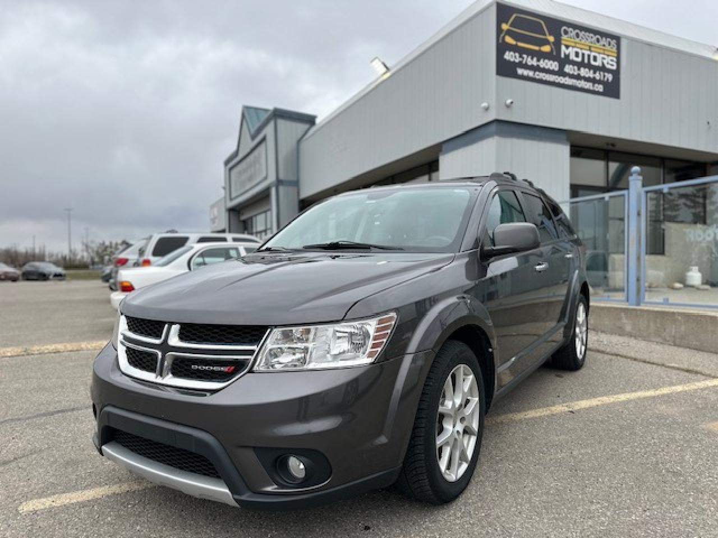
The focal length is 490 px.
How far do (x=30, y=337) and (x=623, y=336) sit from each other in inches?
351

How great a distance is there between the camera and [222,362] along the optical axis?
1948mm

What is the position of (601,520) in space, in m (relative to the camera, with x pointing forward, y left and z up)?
(2.25, -1.12, -1.16)

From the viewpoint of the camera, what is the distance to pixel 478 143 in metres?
10.1

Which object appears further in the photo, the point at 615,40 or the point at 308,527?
the point at 615,40

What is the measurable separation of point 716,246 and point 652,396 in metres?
3.69

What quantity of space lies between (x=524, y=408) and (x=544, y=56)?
858 cm

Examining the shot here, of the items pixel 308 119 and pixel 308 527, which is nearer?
pixel 308 527

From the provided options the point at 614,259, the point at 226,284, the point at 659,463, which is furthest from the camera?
the point at 614,259

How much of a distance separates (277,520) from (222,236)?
9.58m

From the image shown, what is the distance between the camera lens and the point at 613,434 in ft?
10.7

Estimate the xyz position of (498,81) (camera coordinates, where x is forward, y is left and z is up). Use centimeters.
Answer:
(954, -273, 368)

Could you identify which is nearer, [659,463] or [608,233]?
[659,463]

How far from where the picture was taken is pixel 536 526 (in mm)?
2199

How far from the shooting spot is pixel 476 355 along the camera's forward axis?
2725 mm

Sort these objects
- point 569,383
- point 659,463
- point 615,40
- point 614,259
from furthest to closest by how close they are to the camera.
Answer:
point 615,40, point 614,259, point 569,383, point 659,463

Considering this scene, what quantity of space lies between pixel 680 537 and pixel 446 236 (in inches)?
71.0

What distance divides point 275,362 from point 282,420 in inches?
8.8

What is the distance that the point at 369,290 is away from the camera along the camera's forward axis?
2.09 m

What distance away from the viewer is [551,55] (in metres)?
10.0

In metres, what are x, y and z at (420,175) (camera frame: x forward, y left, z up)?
(14.08, -1.78, 2.72)

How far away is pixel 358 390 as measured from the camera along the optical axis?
6.20 feet

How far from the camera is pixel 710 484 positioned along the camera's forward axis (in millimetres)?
2578
